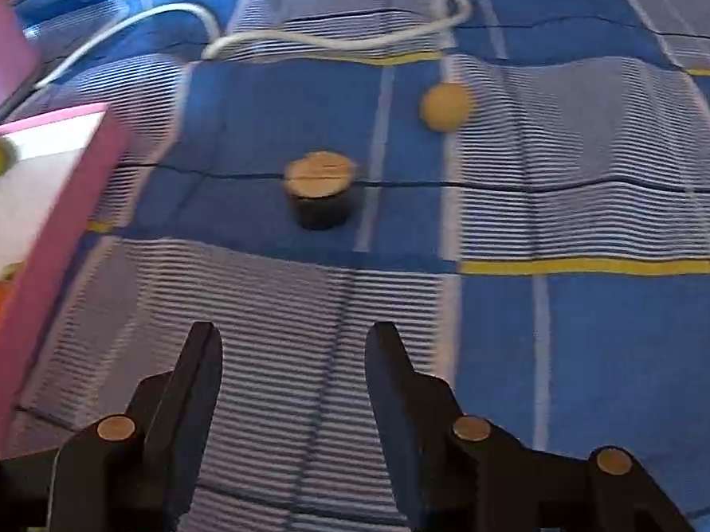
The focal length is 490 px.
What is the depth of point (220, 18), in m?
0.401
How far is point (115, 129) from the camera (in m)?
0.286
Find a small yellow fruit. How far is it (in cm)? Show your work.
Position in the image: (447, 107)
Endpoints: (430, 88), (463, 125)
Size in the image = sqrt((463 - 430)^2 + (125 - 88)^2) = 50 px
Real size: about 2.7 cm
Distance from the camera = focal length * real size / size in the image = 490 * 2.7 / 50 = 26.5 cm
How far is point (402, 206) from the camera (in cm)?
22.6
